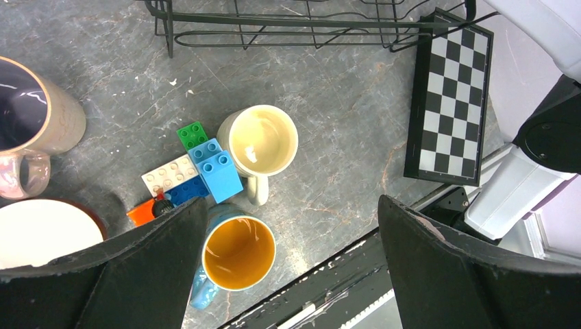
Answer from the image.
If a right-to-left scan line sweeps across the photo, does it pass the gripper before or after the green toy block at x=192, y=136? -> Before.
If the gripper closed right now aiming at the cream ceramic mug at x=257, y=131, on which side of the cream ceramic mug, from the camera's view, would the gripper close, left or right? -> Right.
